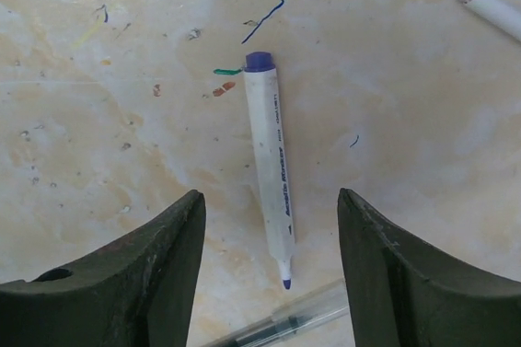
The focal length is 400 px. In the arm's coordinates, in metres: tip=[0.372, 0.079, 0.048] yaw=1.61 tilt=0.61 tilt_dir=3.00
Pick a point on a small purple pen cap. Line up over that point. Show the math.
Small purple pen cap: at (259, 62)
Where the gripper would land: (265, 173)
Error right in the picture ≈ -0.003 m
Error up in the picture ≈ 0.048 m
Picture right, in the arm's axes = (cos(yaw), sin(yaw)) = (cos(1.61), sin(1.61)) = (-0.039, 0.999)
Picture up, in the arm's axes = (-sin(yaw), cos(yaw)) = (-0.999, -0.039)
Move = error right × picture right + error up × picture up = -0.003 × (-0.039, 0.999) + 0.048 × (-0.999, -0.039) = (-0.048, -0.005) m
Goal = tip + move = (0.372, 0.079) + (-0.048, -0.005) = (0.324, 0.074) m
Distance to move = √((-0.048)² + (-0.005)²) = 0.048 m
Already lined up (within 0.02 m)? 0.048 ≥ 0.02, so no
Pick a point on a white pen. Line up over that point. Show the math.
White pen: at (261, 89)
Where the gripper would land: (265, 173)
Error right in the picture ≈ -0.002 m
Error up in the picture ≈ 0.038 m
Picture right, in the arm's axes = (cos(yaw), sin(yaw)) = (cos(1.61), sin(1.61)) = (-0.039, 0.999)
Picture up, in the arm's axes = (-sin(yaw), cos(yaw)) = (-0.999, -0.039)
Move = error right × picture right + error up × picture up = -0.002 × (-0.039, 0.999) + 0.038 × (-0.999, -0.039) = (-0.038, -0.003) m
Goal = tip + move = (0.372, 0.079) + (-0.038, -0.003) = (0.334, 0.076) m
Distance to move = √((-0.038)² + (-0.003)²) = 0.038 m
Already lined up (within 0.02 m)? 0.038 ≥ 0.02, so no
